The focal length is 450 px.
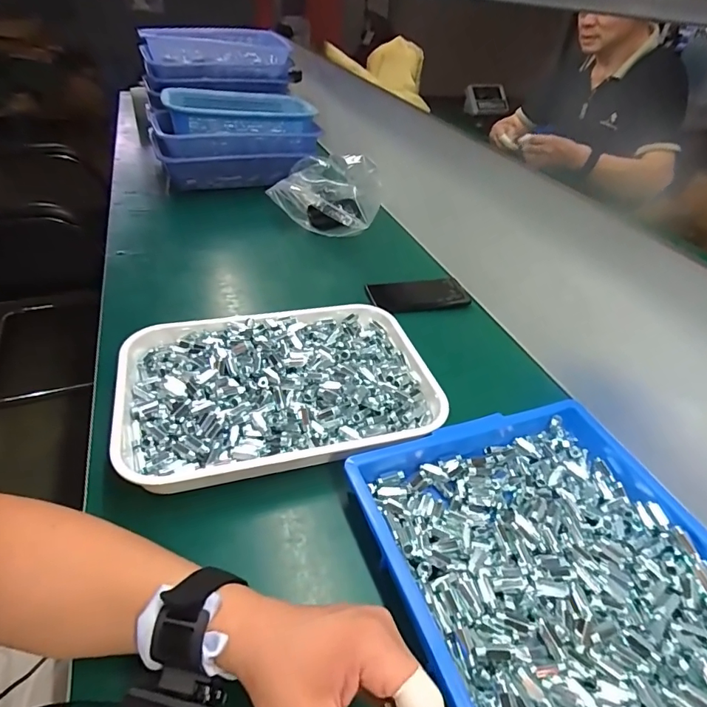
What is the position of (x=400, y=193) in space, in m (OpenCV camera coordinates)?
(0.111, -0.378, 1.063)

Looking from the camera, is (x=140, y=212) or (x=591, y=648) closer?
(x=591, y=648)

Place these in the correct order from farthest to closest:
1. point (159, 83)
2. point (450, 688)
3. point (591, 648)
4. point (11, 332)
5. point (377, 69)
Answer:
point (377, 69) → point (11, 332) → point (159, 83) → point (591, 648) → point (450, 688)

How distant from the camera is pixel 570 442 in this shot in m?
0.511

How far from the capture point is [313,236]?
868 mm

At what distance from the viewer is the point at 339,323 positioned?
612 mm

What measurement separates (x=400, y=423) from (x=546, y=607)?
20.9 cm

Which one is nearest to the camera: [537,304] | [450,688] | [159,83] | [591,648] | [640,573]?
[450,688]

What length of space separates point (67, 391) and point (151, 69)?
1.067 meters

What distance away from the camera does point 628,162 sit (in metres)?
1.186

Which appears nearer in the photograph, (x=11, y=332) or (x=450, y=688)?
(x=450, y=688)

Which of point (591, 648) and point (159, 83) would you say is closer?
point (591, 648)

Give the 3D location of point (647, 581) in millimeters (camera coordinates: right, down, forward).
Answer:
(251, 194, 405)

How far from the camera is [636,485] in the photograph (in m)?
0.473

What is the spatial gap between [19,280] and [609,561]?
1.449 m

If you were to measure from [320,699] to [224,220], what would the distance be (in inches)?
31.65

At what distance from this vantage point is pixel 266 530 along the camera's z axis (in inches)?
16.85

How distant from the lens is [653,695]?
0.344 meters

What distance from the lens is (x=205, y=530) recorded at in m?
0.427

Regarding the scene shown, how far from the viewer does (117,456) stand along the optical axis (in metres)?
0.406

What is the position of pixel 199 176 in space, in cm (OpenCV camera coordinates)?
(-33.8, -39.0, 97.3)

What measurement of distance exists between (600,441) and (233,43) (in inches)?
48.38

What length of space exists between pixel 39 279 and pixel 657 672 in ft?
4.830
